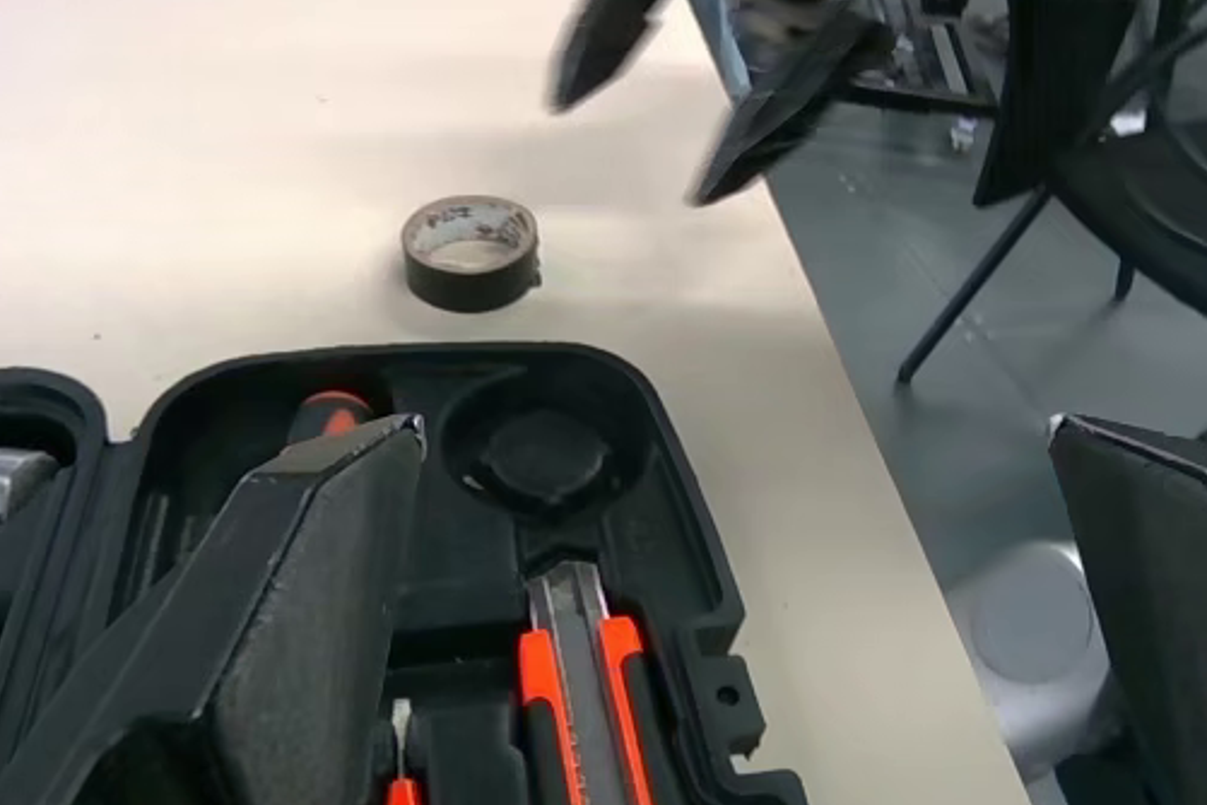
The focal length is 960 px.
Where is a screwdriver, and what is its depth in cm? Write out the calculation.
Location: (579, 651)
Opposite edges: (534, 767), (641, 752)
Span in pixels = √((641 - 534)² + (767 - 752)²) = 108 px
Physical span ≈ 2.3 cm
Depth = focal length × physical span / span in pixels = 960 × 2.3 / 108 = 20.4 cm
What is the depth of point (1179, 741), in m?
0.079
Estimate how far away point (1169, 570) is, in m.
0.081
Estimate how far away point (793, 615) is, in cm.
25.8
